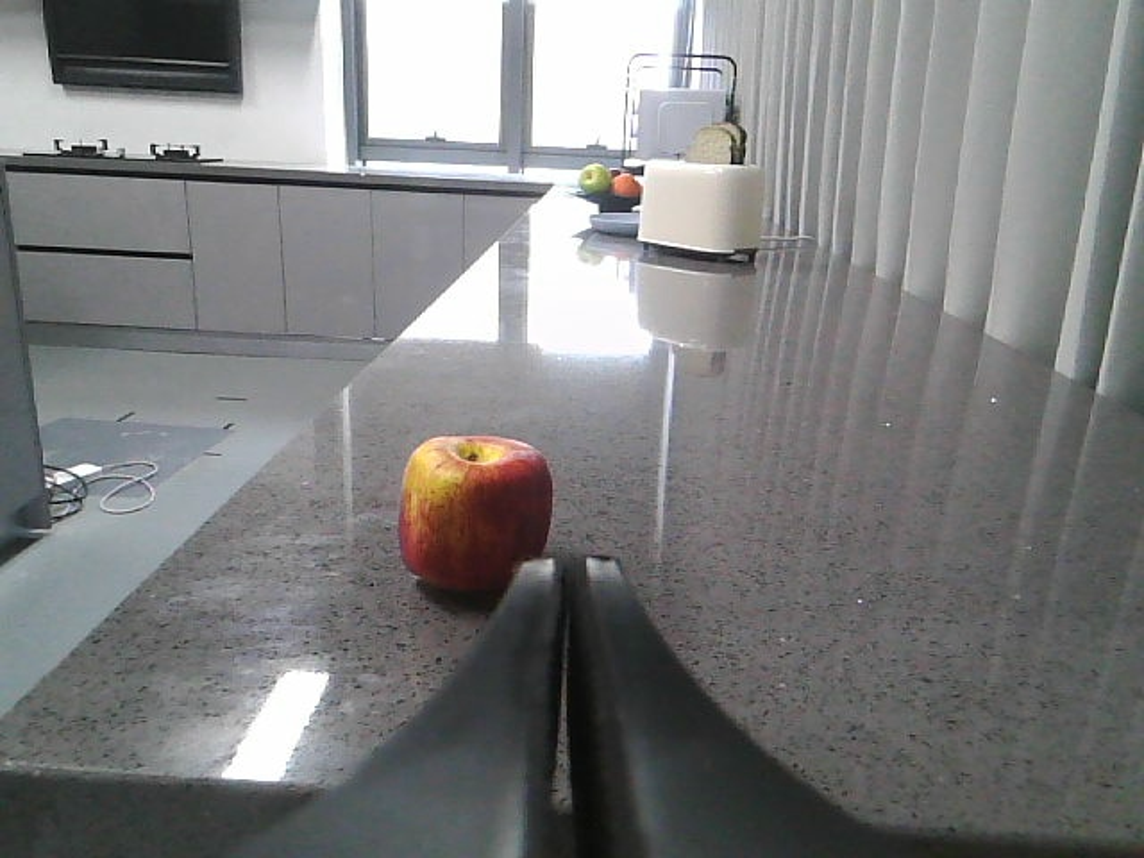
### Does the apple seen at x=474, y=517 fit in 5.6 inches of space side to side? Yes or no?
Yes.

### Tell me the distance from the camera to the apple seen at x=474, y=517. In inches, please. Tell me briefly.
Close to 15.1 inches.

